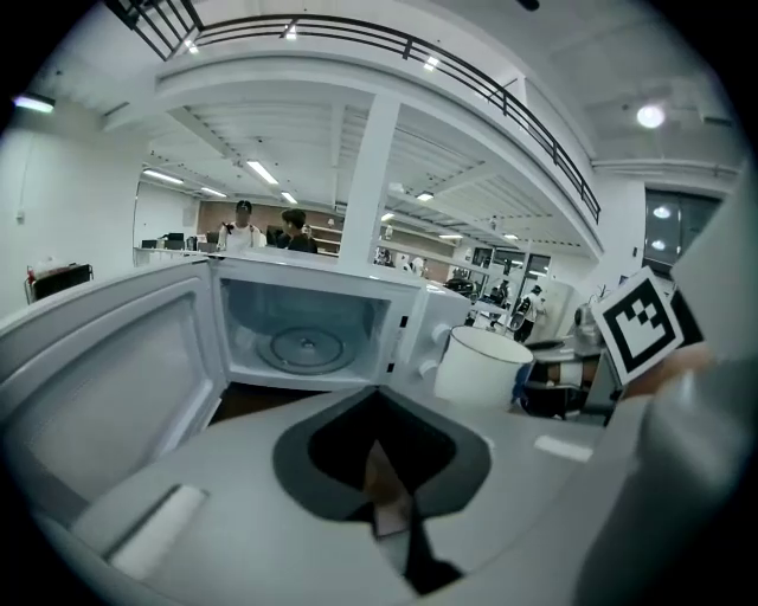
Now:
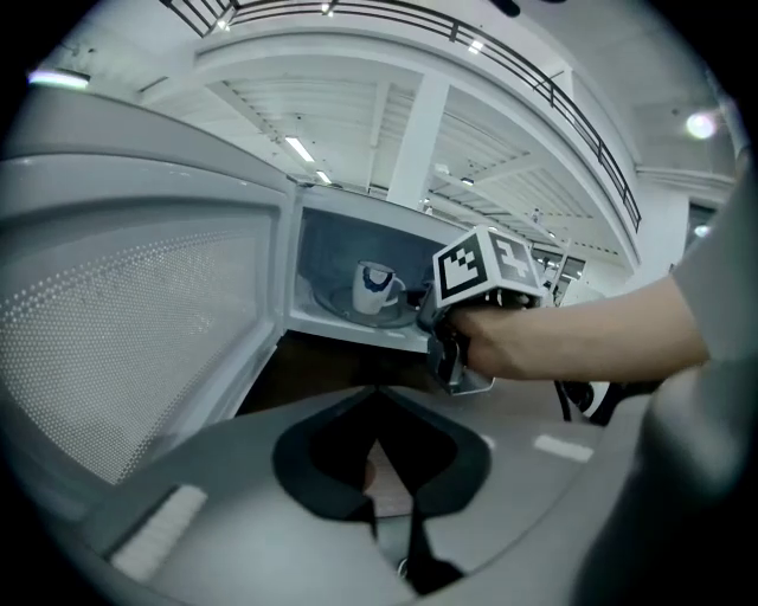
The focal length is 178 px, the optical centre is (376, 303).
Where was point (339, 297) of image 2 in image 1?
[280, 346]
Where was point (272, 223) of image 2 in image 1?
[191, 304]
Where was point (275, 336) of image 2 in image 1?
[217, 391]
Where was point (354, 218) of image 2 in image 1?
[266, 283]
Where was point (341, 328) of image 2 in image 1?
[277, 378]
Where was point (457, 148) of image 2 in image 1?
[415, 163]
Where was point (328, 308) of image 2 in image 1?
[266, 358]
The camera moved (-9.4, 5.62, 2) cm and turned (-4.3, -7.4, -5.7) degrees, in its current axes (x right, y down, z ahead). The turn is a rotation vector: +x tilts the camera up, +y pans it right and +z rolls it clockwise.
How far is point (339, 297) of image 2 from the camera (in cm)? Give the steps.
In image 1: (280, 346)
Lens distortion: too large to triangulate
Estimated depth: about 39.7 cm
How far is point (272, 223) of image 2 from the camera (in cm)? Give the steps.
In image 1: (191, 304)
Lens distortion: too large to triangulate
Estimated depth: about 17.7 cm
